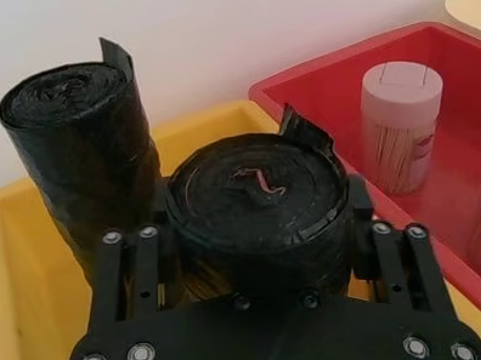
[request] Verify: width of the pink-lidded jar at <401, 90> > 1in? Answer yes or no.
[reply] yes
